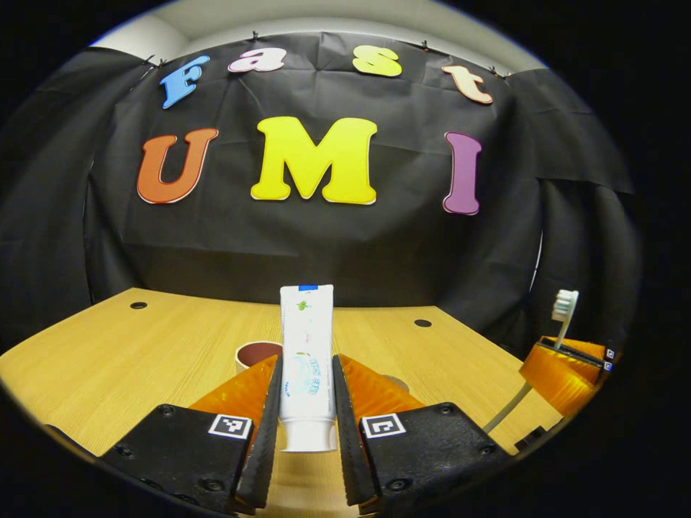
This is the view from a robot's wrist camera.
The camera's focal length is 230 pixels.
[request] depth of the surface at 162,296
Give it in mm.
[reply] Maybe 514 mm.
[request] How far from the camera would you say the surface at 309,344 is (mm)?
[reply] I'd say 119 mm.
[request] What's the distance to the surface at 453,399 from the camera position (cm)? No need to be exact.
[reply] Roughly 26 cm from the viewpoint.
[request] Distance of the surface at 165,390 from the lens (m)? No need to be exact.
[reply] 0.19 m, roughly.
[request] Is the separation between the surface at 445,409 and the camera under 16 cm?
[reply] Yep.
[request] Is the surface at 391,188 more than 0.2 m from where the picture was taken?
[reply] Yep.
